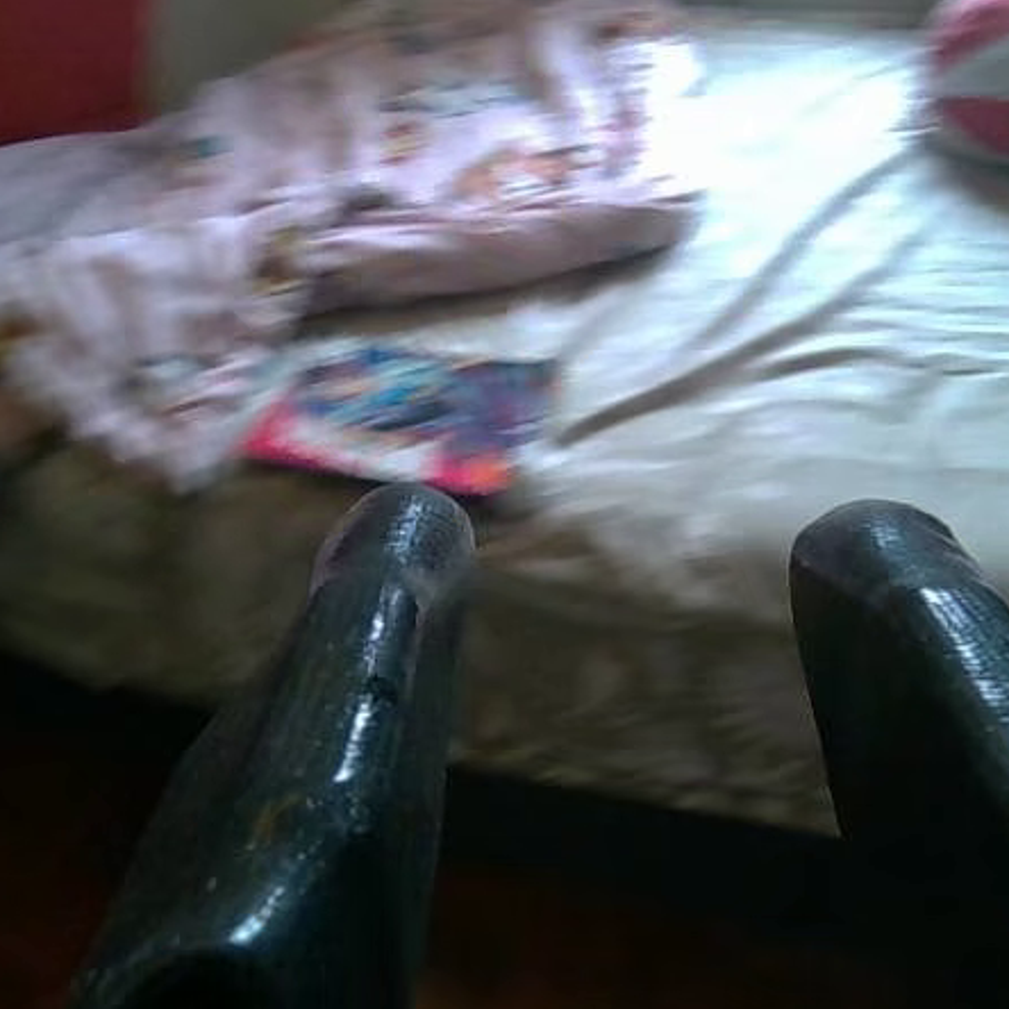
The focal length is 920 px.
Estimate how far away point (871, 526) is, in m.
0.095
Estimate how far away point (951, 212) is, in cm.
96.0
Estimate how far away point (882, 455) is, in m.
0.650
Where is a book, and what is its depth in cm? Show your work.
Location: (403, 417)
Edge pixels: (275, 403), (535, 431)
Span in the image = √((535 − 275)² + (431 − 403)²) = 262 px
True span ≈ 20.5 cm
Distance = focal length × true span ÷ span in the image = 920 × 20.5 ÷ 262 = 72.0 cm
